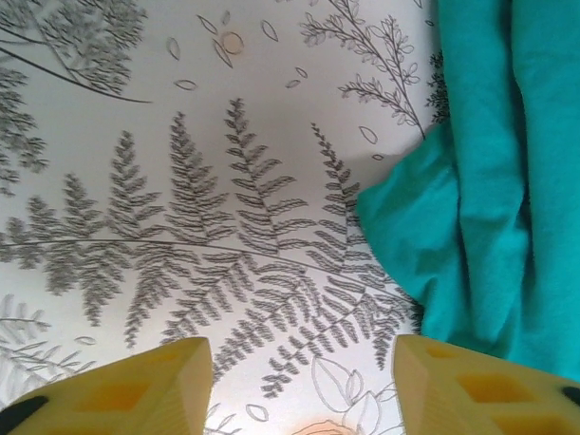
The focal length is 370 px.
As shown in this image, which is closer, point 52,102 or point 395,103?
point 52,102

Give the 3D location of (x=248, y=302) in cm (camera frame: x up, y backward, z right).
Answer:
(-3.0, -13.0, -1.5)

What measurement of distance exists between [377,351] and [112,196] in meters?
0.111

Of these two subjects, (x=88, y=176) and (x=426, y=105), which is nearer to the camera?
(x=88, y=176)

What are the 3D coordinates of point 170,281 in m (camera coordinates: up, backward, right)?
(-0.021, -0.123, -0.040)

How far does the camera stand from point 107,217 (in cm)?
11.7

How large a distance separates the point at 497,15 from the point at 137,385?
156 millimetres

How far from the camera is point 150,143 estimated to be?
0.120m

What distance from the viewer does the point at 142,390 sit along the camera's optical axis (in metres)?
0.072

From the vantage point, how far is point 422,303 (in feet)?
0.472

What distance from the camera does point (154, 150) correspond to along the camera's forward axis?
0.121m

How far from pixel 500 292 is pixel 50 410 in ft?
0.437

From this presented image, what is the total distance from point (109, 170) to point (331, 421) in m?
0.119

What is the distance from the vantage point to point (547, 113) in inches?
4.54

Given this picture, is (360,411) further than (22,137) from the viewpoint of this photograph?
Yes

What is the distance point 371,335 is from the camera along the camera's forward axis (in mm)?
143

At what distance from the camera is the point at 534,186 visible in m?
0.121

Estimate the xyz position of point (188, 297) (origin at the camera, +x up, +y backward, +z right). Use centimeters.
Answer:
(-2.7, -12.4, -3.4)

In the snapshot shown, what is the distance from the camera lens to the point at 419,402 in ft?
0.250

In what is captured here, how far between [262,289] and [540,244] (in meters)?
0.096

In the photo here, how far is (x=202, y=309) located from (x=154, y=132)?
2.39 inches
